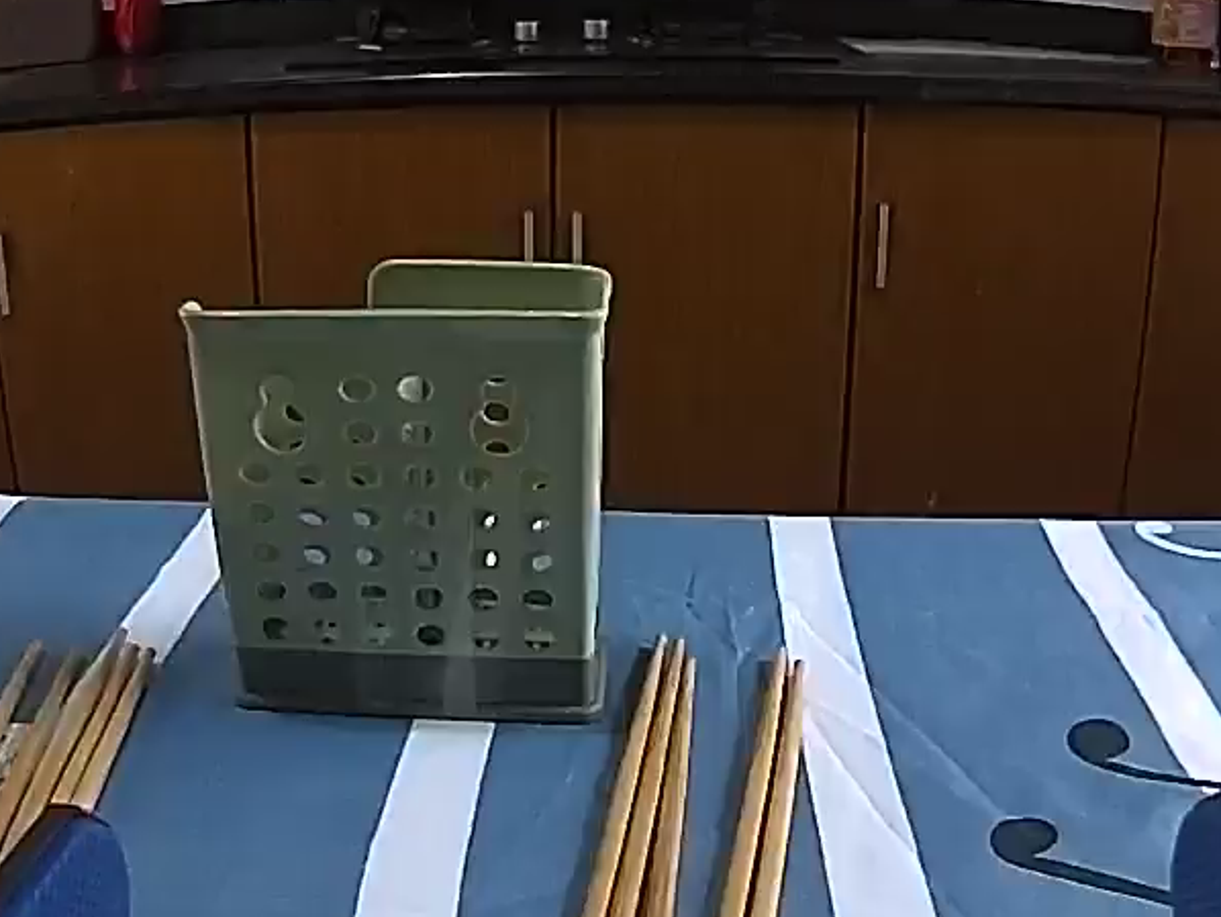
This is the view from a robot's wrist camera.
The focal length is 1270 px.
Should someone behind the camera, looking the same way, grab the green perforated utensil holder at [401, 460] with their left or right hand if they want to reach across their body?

right

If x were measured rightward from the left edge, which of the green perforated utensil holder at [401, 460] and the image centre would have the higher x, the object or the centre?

the centre

